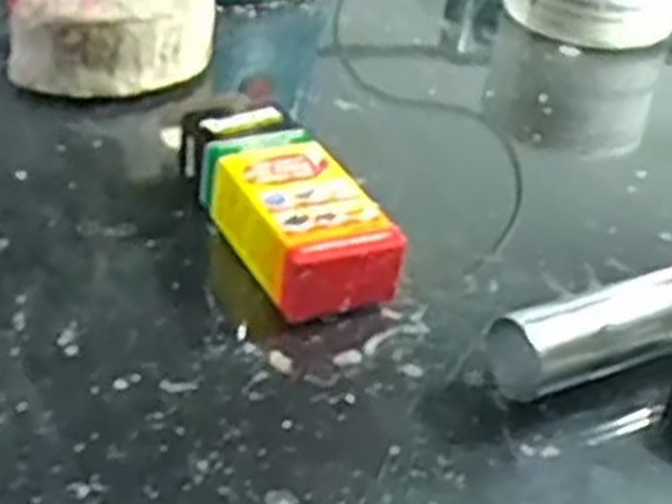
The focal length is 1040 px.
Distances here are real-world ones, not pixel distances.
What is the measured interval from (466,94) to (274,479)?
0.347 meters

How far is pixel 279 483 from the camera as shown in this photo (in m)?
0.274

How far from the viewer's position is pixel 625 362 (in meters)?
0.313

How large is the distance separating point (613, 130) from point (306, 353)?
336 millimetres

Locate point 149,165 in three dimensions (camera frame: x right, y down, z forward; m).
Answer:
(-0.073, -0.034, 0.405)

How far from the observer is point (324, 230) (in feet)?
1.072

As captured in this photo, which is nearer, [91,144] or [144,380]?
[144,380]

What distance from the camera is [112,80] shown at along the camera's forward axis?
1.409 ft

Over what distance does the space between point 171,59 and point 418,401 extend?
204 millimetres

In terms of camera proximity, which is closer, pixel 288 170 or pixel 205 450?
pixel 205 450

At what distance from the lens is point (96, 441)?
0.280 meters

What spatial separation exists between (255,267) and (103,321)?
0.172ft

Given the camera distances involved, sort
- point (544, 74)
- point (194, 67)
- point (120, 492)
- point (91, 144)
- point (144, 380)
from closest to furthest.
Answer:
point (120, 492), point (144, 380), point (91, 144), point (194, 67), point (544, 74)

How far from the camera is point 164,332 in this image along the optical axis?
32.0 centimetres

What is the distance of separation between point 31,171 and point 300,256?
5.16 inches

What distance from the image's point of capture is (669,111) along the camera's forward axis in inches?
21.57

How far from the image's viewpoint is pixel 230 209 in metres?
0.353

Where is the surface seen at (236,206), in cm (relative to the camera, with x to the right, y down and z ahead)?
(-3.3, -1.5, 34.7)

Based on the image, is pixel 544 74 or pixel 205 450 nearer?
pixel 205 450

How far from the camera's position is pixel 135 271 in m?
0.344

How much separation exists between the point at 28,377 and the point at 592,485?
0.523ft

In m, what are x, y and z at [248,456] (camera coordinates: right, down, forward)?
(-0.023, 0.055, 0.281)

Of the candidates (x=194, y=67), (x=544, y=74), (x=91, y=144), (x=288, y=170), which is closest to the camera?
(x=288, y=170)
